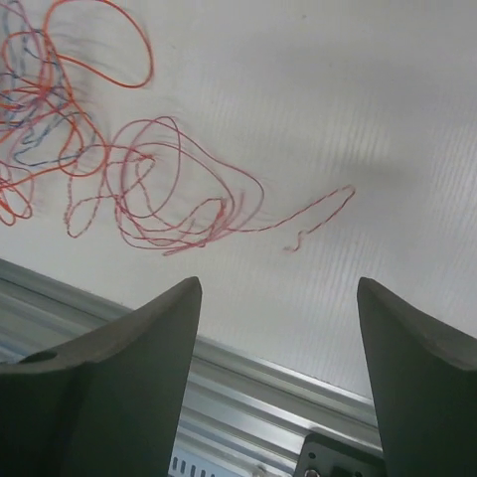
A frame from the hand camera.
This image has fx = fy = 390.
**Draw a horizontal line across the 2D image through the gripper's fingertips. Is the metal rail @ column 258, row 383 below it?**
yes

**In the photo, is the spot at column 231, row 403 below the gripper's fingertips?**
yes

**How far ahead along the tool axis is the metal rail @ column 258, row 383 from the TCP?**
1.5in

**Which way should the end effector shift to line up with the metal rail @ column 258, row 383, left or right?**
left

